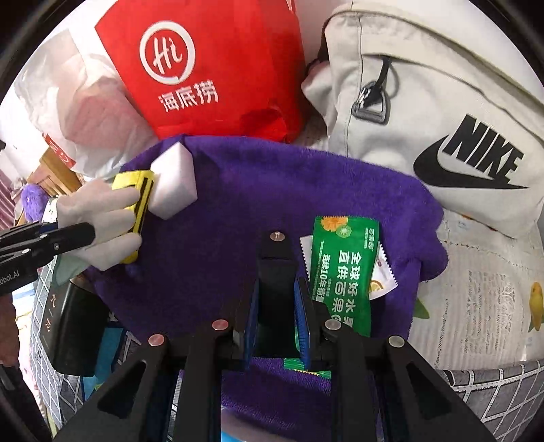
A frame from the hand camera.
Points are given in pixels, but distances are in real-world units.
Operator: Distance of the point at [207, 290] relative to the point at [170, 358]? Use a full sentence.
Robot: The Euclidean distance from the point at [170, 358] to the point at [207, 290] measures 10.3 cm.
Operator: Can you tell how far the point at [353, 106] is from the camera? Use a full sentence.
Robot: The estimated depth of the point at [353, 106] from the camera is 14.9 cm.
Operator: For the point at [189, 311] and the point at [170, 358], which is farther from the camera? Use a full sentence.
Robot: For the point at [189, 311] versus the point at [170, 358], the deeper object is the point at [189, 311].
Operator: Which of the two, the point at [291, 170] or the point at [207, 290], is further from the camera? Use a full sentence.
Robot: In terms of distance to the camera, between the point at [291, 170] and the point at [207, 290] the larger belongs to the point at [291, 170].
Operator: What is the depth value of the point at [187, 176]? Use a full sentence.
Robot: Relative to the camera, the point at [187, 176] sits at a depth of 20.0 cm.
